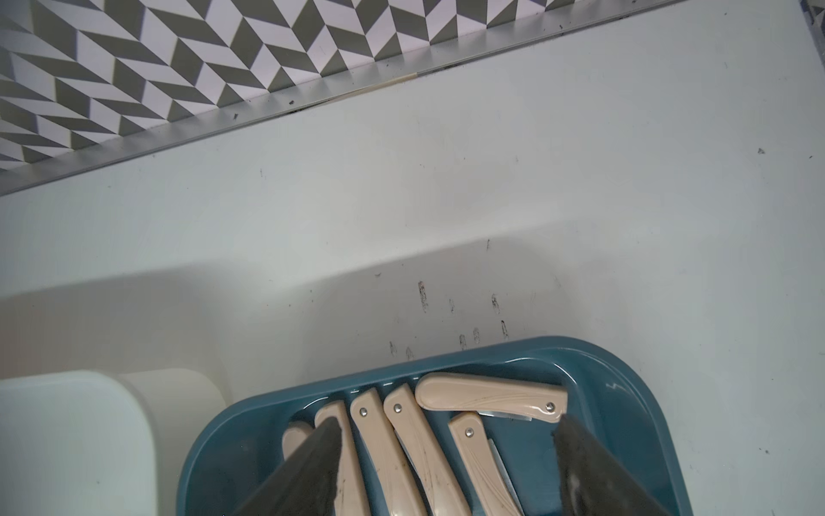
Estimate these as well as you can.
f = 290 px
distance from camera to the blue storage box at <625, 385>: 14.1 centimetres.
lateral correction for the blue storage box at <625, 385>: Right.
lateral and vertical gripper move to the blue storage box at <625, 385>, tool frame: Right 9.4 centimetres, then down 2.4 centimetres.
